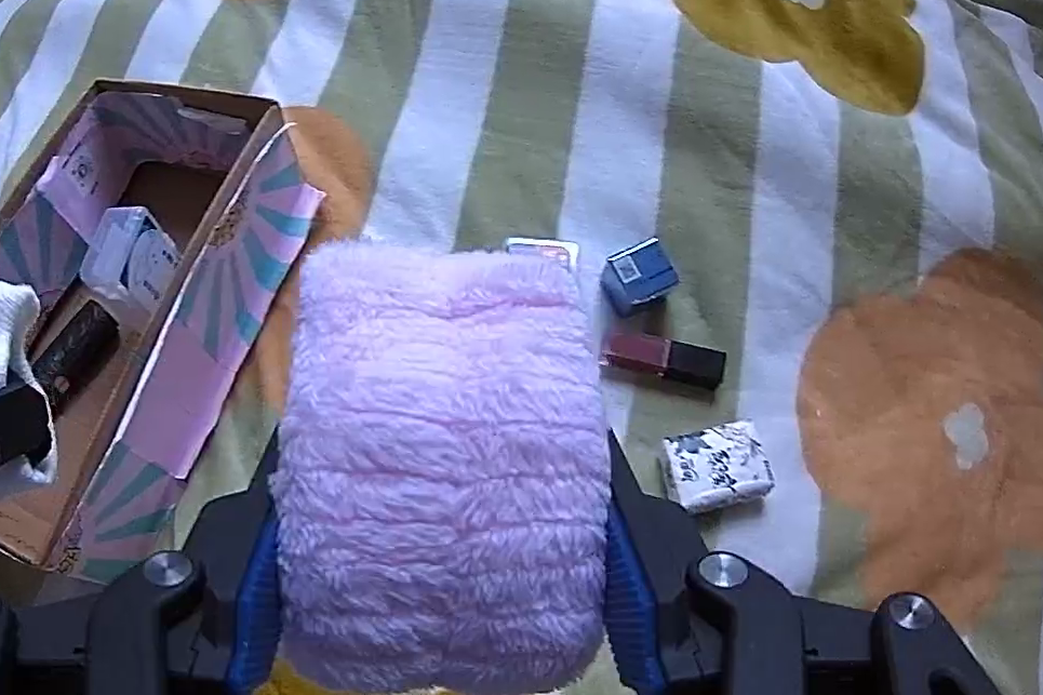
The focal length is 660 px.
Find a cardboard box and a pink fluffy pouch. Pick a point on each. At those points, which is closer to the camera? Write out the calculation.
Cardboard box: pixel (212, 163), depth ≈ 47.6 cm
Pink fluffy pouch: pixel (440, 490), depth ≈ 9.1 cm
Depths: 9.1 < 47.6
Closer to the camera: pink fluffy pouch
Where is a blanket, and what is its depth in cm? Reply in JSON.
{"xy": [914, 192], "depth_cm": 38.2}
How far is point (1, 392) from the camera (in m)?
0.129
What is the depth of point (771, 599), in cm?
6.9
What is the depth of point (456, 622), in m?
0.086
